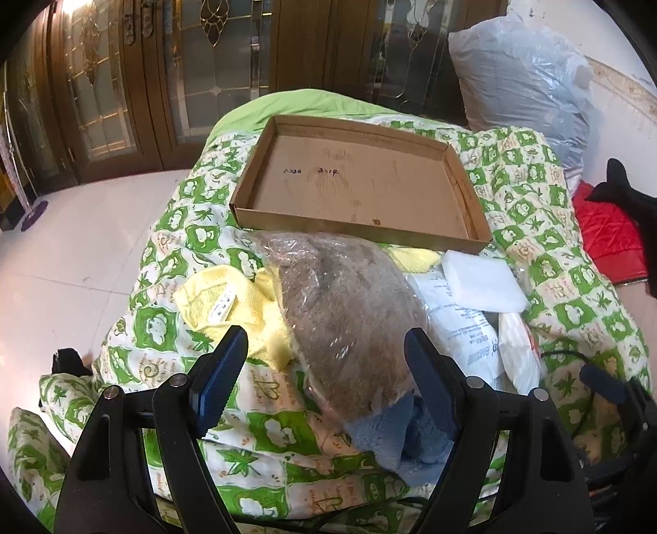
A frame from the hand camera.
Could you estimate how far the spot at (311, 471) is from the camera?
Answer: The depth is 12.2 cm.
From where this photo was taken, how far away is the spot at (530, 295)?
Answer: Somewhere near 21.5 cm.
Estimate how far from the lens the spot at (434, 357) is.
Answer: Around 8.1 cm.
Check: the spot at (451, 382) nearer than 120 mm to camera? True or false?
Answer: true
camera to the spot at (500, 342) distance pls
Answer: It's 17.4 cm away.
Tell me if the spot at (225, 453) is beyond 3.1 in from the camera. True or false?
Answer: true
